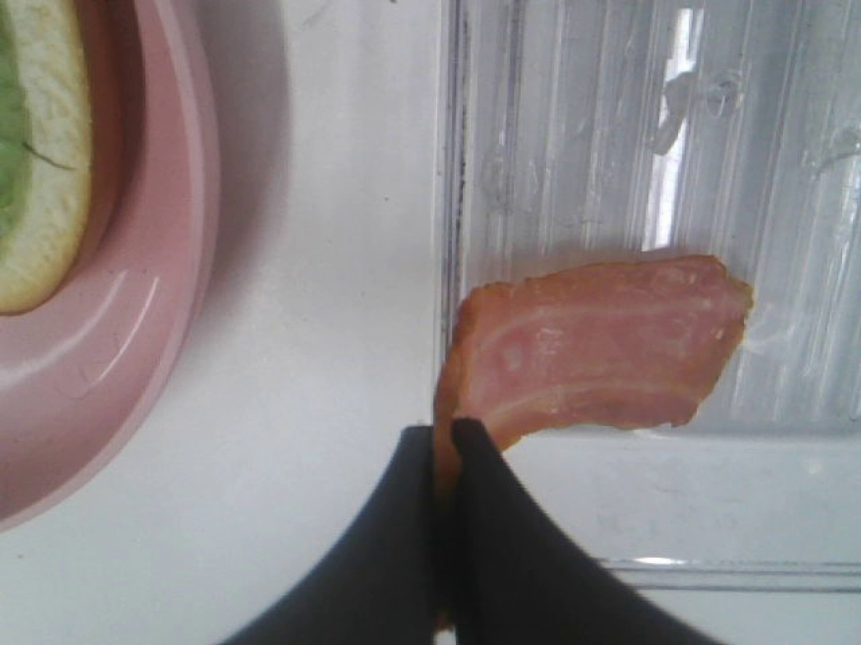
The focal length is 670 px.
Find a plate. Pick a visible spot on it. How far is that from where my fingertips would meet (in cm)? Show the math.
Where the fingertips would meet: at (431, 473), depth ~ 12.0 cm
Plate: at (88, 359), depth ~ 17.8 cm
Ahead = object depth - fingertip depth = 17.8 - 12.0 = 5.8 cm
Right of the fingertips ~ -9.0 cm
Down from the fingertips ~ -1.5 cm
Distance = sqrt(ahead**2 + right**2 + down**2) = sqrt(5.8**2 + (-9.0)**2 + (-1.5)**2) = 10.8 cm
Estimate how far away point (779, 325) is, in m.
0.178
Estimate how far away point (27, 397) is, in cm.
18.4
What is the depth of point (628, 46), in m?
0.157
